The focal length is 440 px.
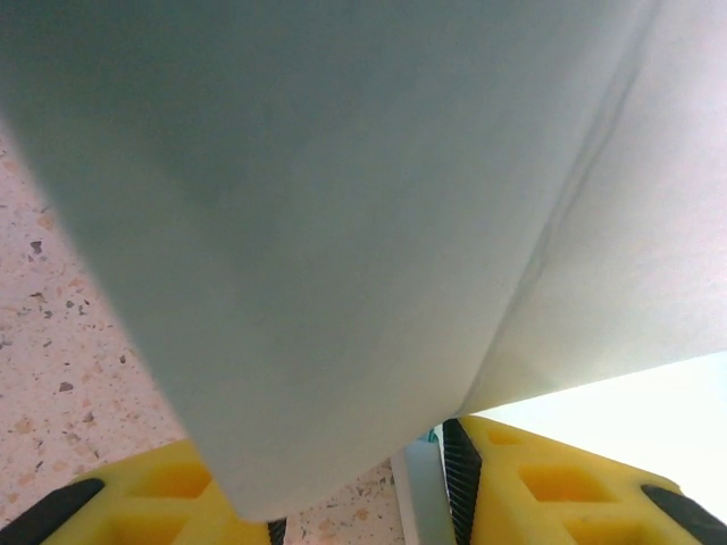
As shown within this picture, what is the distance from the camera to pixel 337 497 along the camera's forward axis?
0.364ft

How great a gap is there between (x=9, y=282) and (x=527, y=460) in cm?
12.1

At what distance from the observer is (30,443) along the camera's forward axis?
0.102 meters

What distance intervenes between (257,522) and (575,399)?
0.341 feet

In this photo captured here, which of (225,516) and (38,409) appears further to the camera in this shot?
(38,409)

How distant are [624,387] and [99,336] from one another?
0.153m

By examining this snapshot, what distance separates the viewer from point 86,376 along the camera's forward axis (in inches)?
4.17

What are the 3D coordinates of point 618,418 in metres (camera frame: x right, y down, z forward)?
(0.080, 0.046, 0.137)

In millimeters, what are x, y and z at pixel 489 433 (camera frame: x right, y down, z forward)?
(22, 29, 78)

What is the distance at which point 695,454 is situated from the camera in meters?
0.140

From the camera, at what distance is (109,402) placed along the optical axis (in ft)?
0.347

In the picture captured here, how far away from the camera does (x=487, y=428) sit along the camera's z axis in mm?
80

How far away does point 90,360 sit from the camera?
10.7cm

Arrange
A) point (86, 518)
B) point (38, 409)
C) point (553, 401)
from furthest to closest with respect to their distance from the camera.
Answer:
point (553, 401), point (38, 409), point (86, 518)

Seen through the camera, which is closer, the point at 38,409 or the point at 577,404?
the point at 38,409

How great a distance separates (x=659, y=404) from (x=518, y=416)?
0.057 metres

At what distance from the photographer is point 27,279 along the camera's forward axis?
107mm

